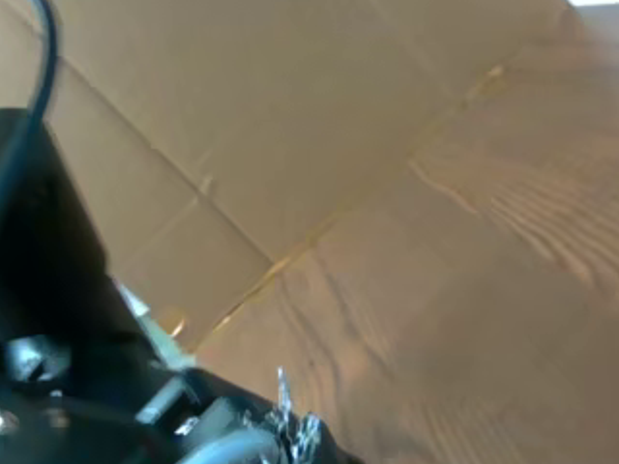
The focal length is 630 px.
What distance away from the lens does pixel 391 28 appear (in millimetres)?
942

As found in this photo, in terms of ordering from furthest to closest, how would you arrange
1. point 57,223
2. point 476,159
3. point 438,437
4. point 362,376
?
point 476,159 > point 362,376 > point 438,437 > point 57,223

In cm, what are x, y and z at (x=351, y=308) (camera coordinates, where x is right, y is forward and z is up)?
(5.0, 77.3, -9.4)

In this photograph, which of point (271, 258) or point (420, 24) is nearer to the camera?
point (420, 24)

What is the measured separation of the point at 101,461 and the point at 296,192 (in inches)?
33.23

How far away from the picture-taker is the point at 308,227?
1011 millimetres

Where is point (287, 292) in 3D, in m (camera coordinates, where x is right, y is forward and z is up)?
(-0.035, 0.938, -0.091)

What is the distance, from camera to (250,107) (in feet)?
3.08

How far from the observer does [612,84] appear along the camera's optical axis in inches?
28.76

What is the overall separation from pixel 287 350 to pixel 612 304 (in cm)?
41.7

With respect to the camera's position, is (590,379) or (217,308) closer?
(590,379)

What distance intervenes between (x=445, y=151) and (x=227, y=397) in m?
0.78

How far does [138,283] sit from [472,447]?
65.1 centimetres

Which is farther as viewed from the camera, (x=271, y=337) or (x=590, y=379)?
(x=271, y=337)

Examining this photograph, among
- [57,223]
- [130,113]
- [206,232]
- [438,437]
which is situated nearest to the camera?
[57,223]

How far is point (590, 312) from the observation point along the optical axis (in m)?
0.51

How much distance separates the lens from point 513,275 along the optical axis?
0.60m

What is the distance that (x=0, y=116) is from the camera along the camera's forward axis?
0.21m

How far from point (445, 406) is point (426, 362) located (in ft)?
0.21

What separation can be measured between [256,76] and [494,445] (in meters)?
0.64

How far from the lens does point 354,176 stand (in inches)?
39.38

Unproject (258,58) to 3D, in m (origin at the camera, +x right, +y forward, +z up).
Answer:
(-0.076, 0.922, 0.253)

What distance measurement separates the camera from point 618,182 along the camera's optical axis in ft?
1.97
